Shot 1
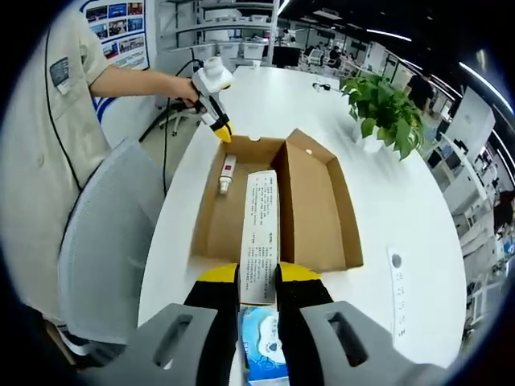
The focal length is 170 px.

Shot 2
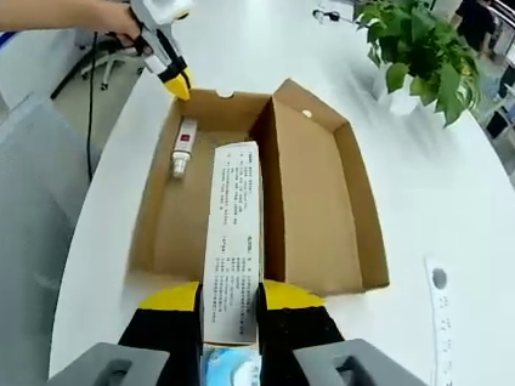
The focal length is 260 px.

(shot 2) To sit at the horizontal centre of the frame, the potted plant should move left.
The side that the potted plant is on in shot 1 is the right.
